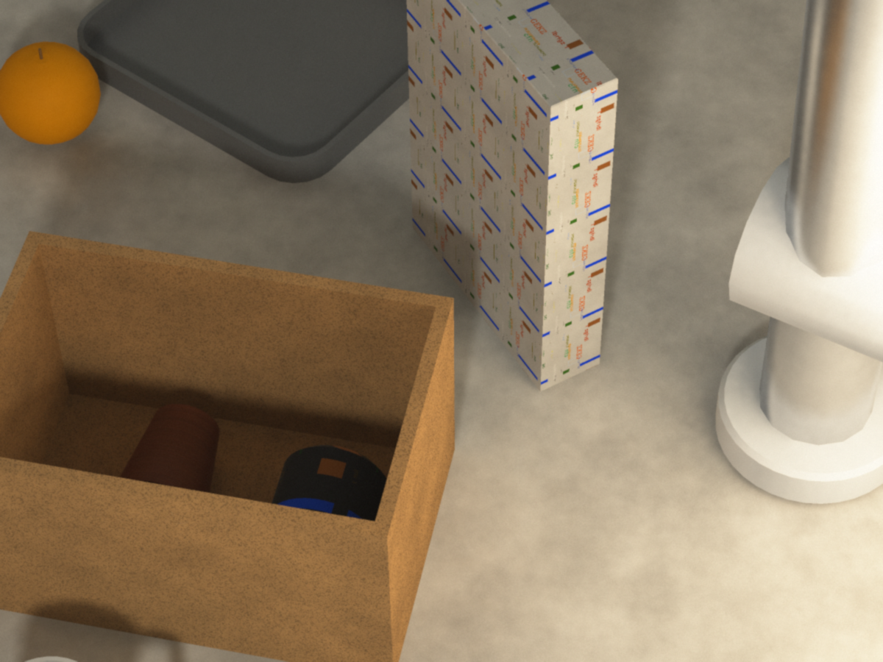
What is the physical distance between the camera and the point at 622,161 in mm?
1957

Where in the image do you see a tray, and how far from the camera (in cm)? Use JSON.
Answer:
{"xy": [258, 72], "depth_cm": 202.1}

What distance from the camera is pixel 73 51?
1.945 metres

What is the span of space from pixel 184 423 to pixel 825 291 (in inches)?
17.98

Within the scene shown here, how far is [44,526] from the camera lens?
1.595 m

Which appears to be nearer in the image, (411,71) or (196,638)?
(196,638)

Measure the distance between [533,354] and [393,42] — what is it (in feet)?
1.242

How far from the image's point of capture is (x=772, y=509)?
5.702ft

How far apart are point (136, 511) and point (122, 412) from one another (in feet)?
0.810

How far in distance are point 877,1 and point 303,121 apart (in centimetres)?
70.5

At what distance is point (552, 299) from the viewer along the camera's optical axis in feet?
5.681

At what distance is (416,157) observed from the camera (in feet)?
6.034

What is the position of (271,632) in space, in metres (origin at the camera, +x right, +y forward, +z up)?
(-0.114, 1.636, -0.202)

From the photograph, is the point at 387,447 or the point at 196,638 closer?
the point at 196,638

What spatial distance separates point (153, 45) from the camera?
2.042 m

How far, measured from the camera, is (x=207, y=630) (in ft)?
5.420

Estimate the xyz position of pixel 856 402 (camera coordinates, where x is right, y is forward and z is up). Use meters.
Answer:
(0.290, 1.703, -0.050)
